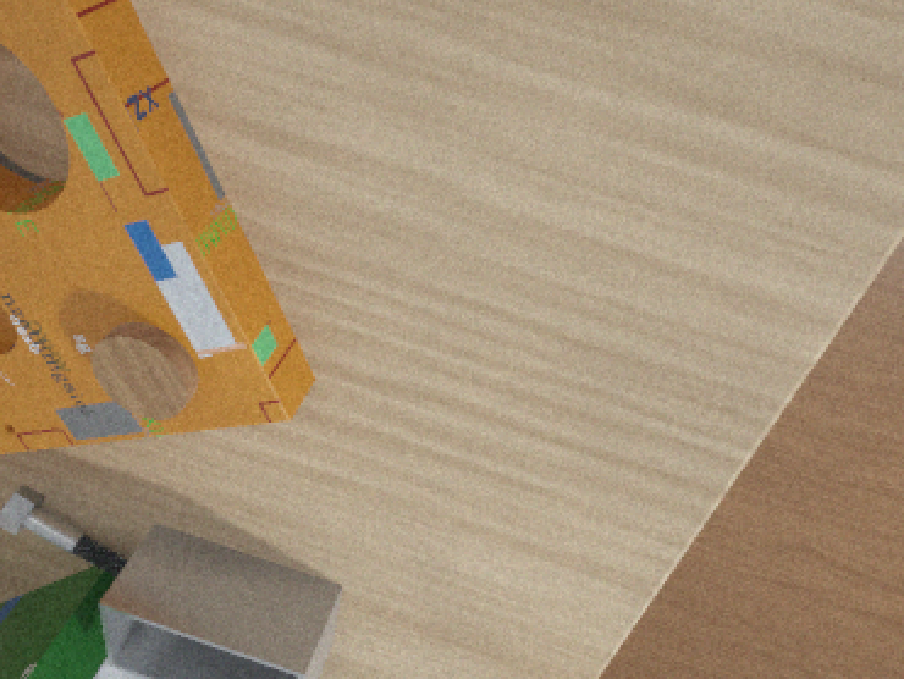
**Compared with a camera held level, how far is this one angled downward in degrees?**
53

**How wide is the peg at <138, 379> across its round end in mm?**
29

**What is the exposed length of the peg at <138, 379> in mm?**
7

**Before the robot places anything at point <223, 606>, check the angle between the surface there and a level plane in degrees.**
90

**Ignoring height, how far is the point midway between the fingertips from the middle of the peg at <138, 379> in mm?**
105

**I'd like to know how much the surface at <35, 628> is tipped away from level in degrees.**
90

